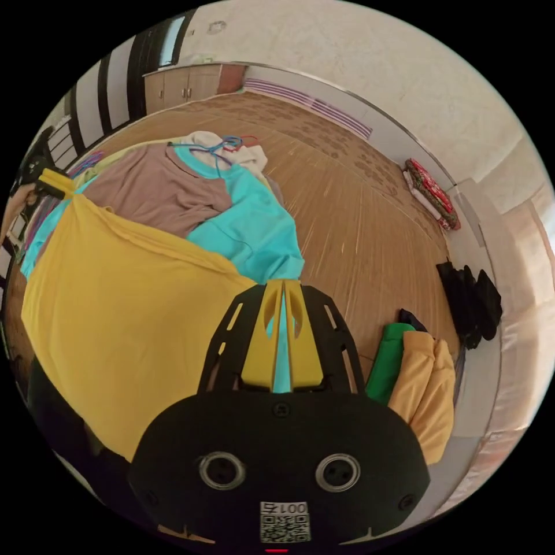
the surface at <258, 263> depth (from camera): 284 mm.
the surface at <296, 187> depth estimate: 452 mm.
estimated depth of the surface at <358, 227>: 473 mm.
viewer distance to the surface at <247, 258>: 269 mm.
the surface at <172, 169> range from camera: 297 mm.
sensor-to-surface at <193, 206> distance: 266 mm.
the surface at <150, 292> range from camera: 181 mm.
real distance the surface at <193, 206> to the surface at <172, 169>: 179 mm.
